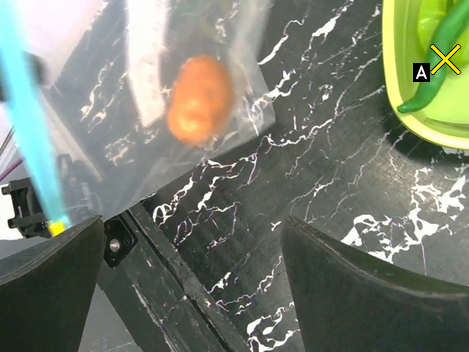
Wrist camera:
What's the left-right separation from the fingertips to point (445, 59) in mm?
Lining my fingers up with point (445, 59) takes a sideways move of 209 mm right.
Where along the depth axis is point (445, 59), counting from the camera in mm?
Point (445, 59) is at a depth of 258 mm.
